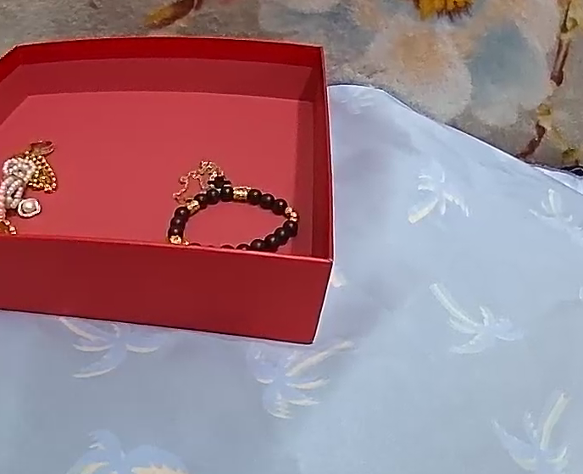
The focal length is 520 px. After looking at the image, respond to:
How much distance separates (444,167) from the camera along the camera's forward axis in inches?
13.11

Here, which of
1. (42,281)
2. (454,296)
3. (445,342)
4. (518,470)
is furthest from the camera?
(454,296)

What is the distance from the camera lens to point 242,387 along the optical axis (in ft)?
0.640

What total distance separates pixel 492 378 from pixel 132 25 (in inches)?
14.66

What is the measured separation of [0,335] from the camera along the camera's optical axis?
0.202 m

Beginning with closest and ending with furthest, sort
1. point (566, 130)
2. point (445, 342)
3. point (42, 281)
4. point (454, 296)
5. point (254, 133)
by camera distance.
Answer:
point (42, 281), point (445, 342), point (454, 296), point (254, 133), point (566, 130)

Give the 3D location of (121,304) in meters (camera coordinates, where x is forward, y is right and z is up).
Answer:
(0.212, -0.072, -0.027)

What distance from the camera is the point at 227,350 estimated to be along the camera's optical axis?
0.696 ft

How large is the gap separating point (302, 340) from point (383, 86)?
0.827 feet

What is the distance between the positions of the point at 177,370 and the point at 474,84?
0.318 metres

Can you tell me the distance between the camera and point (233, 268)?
0.197 meters

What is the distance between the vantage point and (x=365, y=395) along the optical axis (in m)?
0.198

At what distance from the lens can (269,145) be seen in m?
0.347

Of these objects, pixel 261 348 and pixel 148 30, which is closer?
pixel 261 348

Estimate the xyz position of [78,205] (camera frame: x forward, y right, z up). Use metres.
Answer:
(0.284, -0.120, 0.022)

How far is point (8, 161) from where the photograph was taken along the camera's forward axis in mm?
301

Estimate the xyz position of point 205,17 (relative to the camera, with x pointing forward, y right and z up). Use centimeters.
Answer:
(39.0, -6.1, 17.8)

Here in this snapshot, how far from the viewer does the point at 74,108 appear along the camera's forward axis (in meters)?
0.376

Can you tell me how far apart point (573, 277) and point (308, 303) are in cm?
16.8

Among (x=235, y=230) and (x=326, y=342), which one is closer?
(x=326, y=342)

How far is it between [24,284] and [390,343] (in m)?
0.163

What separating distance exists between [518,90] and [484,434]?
29.3cm

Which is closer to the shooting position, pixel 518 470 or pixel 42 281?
pixel 518 470
